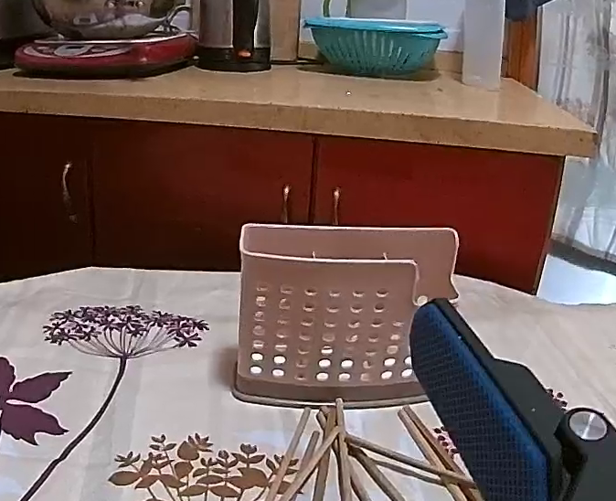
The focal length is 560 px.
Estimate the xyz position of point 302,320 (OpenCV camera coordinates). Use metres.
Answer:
(-0.003, 0.056, 0.455)

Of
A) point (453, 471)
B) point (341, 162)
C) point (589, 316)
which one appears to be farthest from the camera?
point (341, 162)

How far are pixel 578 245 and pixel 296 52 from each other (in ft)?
3.401

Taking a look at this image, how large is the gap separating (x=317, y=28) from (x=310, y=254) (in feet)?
2.270

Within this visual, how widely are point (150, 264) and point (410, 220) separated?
0.425m

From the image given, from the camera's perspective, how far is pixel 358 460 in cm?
43.2

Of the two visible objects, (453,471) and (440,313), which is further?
(453,471)

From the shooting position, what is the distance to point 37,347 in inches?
20.13

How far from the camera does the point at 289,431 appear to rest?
0.459m

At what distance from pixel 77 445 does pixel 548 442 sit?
410 mm

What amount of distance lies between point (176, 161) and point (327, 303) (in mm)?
472

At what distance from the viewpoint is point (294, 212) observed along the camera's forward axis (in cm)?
84.1

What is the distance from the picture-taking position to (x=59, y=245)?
920 millimetres

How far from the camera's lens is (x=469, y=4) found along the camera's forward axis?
99.2 centimetres

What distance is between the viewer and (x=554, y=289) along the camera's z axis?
1662mm

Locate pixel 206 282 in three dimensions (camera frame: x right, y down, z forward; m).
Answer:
(-0.127, 0.042, 0.708)

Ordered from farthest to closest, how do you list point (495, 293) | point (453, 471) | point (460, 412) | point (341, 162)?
1. point (341, 162)
2. point (495, 293)
3. point (453, 471)
4. point (460, 412)

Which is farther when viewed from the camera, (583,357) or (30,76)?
(30,76)

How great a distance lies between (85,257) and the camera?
0.922 m

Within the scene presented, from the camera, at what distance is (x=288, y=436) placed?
0.453 meters

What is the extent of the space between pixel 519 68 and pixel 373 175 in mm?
648

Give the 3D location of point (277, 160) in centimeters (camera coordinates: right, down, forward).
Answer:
(-4.4, -13.0, 80.9)

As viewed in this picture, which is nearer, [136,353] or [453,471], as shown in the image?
[453,471]
